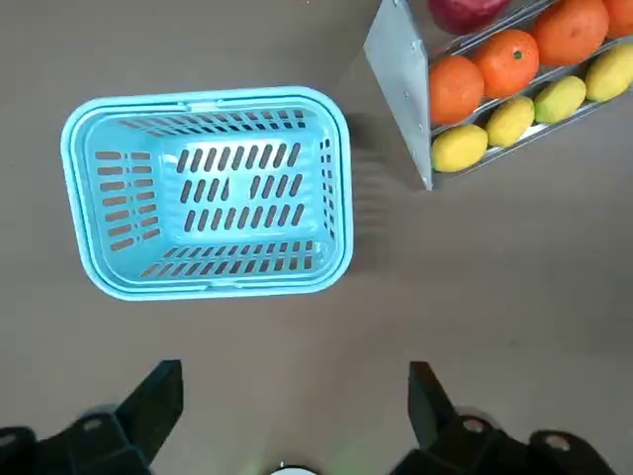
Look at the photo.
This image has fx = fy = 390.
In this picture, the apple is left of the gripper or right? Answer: Right
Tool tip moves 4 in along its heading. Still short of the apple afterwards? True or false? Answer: True
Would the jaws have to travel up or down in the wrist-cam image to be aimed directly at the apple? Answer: Up
